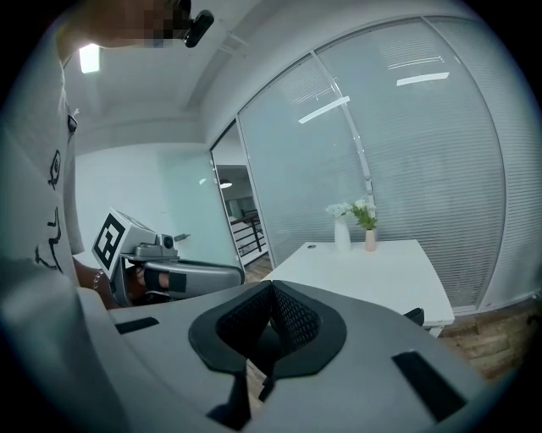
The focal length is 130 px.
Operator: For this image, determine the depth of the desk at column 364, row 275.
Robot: 17.6 in
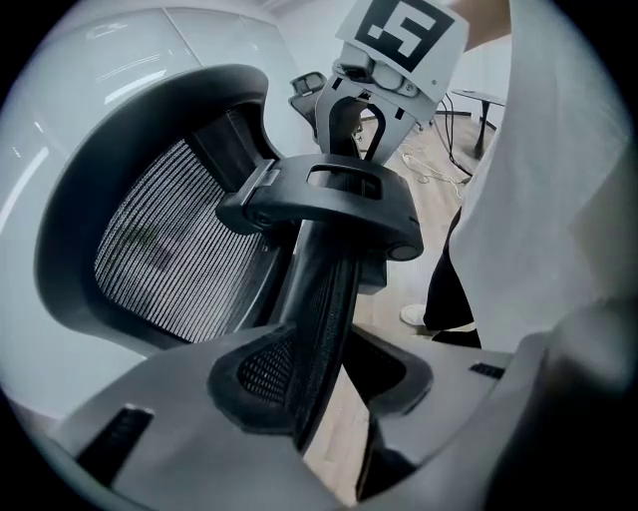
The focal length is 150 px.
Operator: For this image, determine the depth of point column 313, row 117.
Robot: 44.4 in
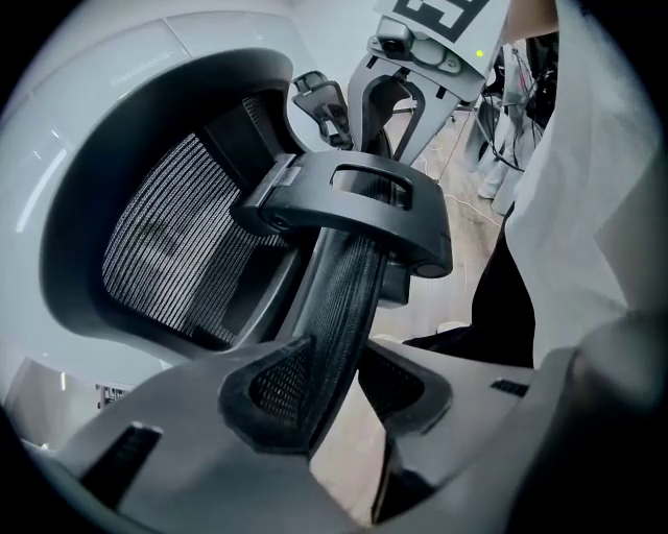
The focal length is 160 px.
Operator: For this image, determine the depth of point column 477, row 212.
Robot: 34.1 in
